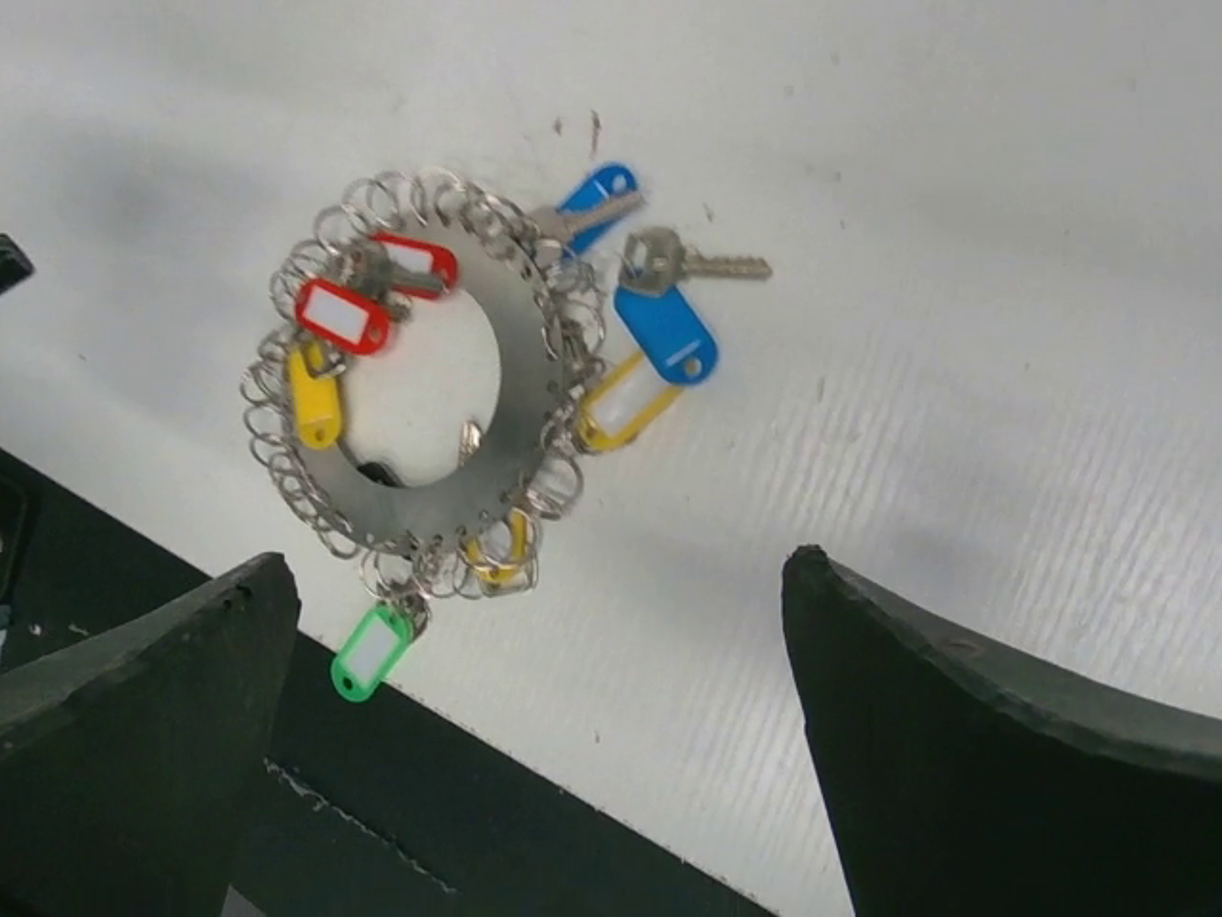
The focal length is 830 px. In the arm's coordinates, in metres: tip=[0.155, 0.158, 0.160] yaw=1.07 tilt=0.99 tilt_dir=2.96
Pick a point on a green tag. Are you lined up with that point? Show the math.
Green tag: pixel (382, 639)
Spot straight below the gripper: (728, 533)
Gap right in the image ≈ -0.143 m
Gap up in the image ≈ -0.045 m
Image right, in the arm's axes = (cos(yaw), sin(yaw)) = (cos(1.07), sin(1.07)) = (0.480, 0.877)
Image up, in the arm's axes = (-sin(yaw), cos(yaw)) = (-0.877, 0.480)
Move = gap right * image right + gap up * image up = -0.143 * (0.480, 0.877) + (-0.045) * (-0.877, 0.480) = (-0.029, -0.147) m
New position = tip + move = (0.155, 0.158) + (-0.029, -0.147) = (0.126, 0.011) m
Length of the move = sqrt((-0.029)^2 + (-0.147)^2) = 0.150 m
Lined up (within 0.02 m)? 0.150 >= 0.02, so no
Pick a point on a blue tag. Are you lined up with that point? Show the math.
Blue tag: pixel (674, 339)
Spot straight below the gripper: (728, 533)
Gap right in the image ≈ -0.017 m
Gap up in the image ≈ 0.067 m
Image right, in the arm's axes = (cos(yaw), sin(yaw)) = (cos(1.07), sin(1.07)) = (0.480, 0.877)
Image up, in the arm's axes = (-sin(yaw), cos(yaw)) = (-0.877, 0.480)
Move = gap right * image right + gap up * image up = -0.017 * (0.480, 0.877) + 0.067 * (-0.877, 0.480) = (-0.067, 0.017) m
New position = tip + move = (0.155, 0.158) + (-0.067, 0.017) = (0.088, 0.175) m
Length of the move = sqrt((-0.067)^2 + 0.017^2) = 0.069 m
Lined up (within 0.02 m)? 0.069 >= 0.02, so no
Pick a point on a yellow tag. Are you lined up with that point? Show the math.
Yellow tag: pixel (314, 392)
Spot straight below the gripper: (728, 533)
Gap right in the image ≈ -0.171 m
Gap up in the image ≈ 0.057 m
Image right, in the arm's axes = (cos(yaw), sin(yaw)) = (cos(1.07), sin(1.07)) = (0.480, 0.877)
Image up, in the arm's axes = (-sin(yaw), cos(yaw)) = (-0.877, 0.480)
Move = gap right * image right + gap up * image up = -0.171 * (0.480, 0.877) + 0.057 * (-0.877, 0.480) = (-0.132, -0.123) m
New position = tip + move = (0.155, 0.158) + (-0.132, -0.123) = (0.023, 0.035) m
Length of the move = sqrt((-0.132)^2 + (-0.123)^2) = 0.180 m
Lined up (within 0.02 m)? 0.180 >= 0.02, so no
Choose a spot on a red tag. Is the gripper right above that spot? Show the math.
Red tag: pixel (348, 319)
Spot straight below the gripper: (728, 533)
Gap right in the image ≈ -0.153 m
Gap up in the image ≈ 0.085 m
Image right, in the arm's axes = (cos(yaw), sin(yaw)) = (cos(1.07), sin(1.07)) = (0.480, 0.877)
Image up, in the arm's axes = (-sin(yaw), cos(yaw)) = (-0.877, 0.480)
Move = gap right * image right + gap up * image up = -0.153 * (0.480, 0.877) + 0.085 * (-0.877, 0.480) = (-0.148, -0.093) m
New position = tip + move = (0.155, 0.158) + (-0.148, -0.093) = (0.007, 0.065) m
Length of the move = sqrt((-0.148)^2 + (-0.093)^2) = 0.175 m
Lined up (within 0.02 m)? 0.175 >= 0.02, so no
